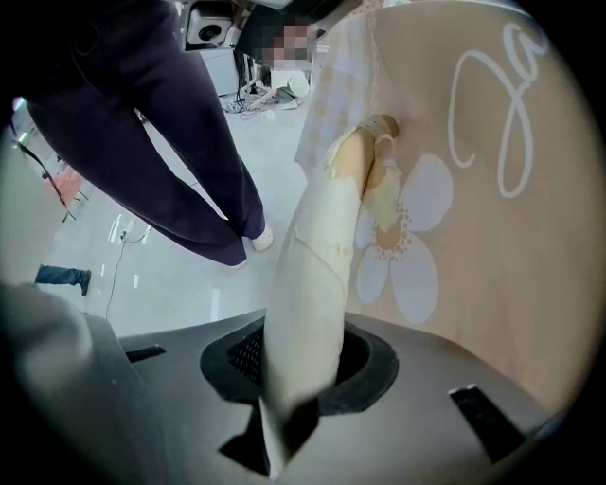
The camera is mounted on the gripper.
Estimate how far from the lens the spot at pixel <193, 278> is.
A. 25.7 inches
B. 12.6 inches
A
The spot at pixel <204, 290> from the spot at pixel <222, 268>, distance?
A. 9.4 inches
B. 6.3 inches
B
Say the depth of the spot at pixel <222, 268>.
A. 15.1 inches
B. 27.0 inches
B
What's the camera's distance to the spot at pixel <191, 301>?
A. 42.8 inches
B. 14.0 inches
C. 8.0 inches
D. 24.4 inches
D
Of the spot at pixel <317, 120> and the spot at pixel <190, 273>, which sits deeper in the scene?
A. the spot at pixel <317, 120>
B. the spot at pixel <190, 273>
B
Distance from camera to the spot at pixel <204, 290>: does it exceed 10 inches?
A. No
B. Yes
B
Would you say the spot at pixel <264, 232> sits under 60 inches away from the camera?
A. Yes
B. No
A
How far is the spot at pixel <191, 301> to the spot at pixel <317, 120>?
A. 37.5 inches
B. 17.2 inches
A
